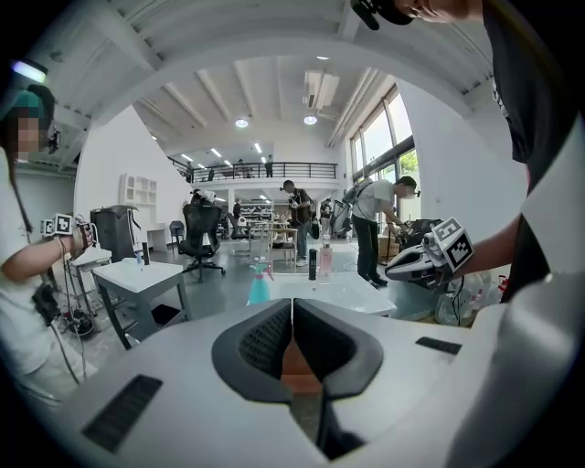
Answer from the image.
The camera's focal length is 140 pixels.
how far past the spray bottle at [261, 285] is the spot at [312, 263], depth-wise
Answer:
0.30 m
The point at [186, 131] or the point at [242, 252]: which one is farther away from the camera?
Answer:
the point at [186, 131]
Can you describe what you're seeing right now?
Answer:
I see a bright, high-ceilinged workshop with several people, white tables, a black office chair and a few bottles, with my dark gripper jaws in the foreground.
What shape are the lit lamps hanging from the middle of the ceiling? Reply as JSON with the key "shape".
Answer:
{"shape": "round"}
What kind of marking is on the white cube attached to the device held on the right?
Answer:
Black-and-white square marker patterns
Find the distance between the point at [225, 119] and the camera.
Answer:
5.50 m
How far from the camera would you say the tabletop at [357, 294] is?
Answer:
0.60 m
